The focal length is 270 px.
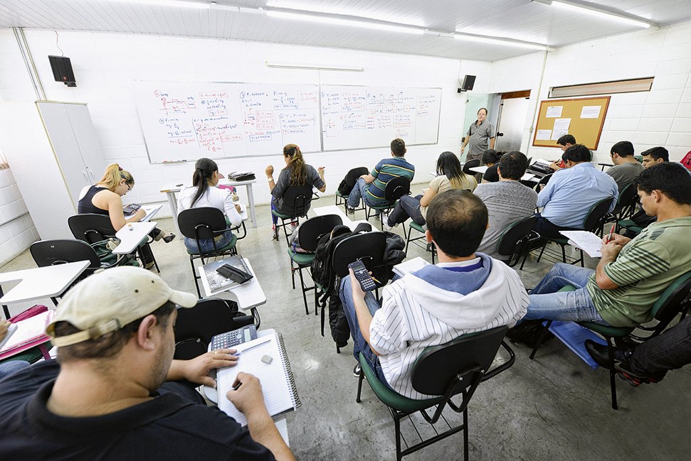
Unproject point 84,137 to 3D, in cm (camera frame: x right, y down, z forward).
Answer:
(-353, -126, 367)

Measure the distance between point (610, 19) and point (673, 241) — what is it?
4369 mm

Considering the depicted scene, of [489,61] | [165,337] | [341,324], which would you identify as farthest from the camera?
[489,61]

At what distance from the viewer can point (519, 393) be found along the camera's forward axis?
1630mm

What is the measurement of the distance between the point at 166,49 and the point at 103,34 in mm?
708

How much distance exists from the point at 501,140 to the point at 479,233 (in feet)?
23.1

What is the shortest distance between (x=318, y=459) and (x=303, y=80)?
5179 mm

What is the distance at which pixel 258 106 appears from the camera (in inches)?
181

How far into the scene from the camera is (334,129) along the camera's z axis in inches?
209

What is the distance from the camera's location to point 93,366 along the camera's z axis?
0.55 meters

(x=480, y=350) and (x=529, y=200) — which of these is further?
(x=529, y=200)

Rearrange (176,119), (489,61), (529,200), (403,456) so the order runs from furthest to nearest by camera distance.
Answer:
(489,61) > (176,119) > (529,200) > (403,456)

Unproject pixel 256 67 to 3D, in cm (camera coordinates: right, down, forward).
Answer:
(-146, -267, 445)

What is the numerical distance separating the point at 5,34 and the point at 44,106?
111cm

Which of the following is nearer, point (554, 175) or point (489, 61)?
point (554, 175)

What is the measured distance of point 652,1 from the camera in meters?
3.10

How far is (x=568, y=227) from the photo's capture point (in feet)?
8.41

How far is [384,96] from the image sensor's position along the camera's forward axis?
18.0ft

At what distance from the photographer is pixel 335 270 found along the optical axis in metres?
1.71

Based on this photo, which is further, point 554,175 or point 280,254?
point 280,254

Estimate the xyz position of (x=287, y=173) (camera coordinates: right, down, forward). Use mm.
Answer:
(-675, -663, 3133)

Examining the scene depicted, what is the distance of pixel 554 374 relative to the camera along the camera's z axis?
5.73ft

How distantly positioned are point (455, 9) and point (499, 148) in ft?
14.3
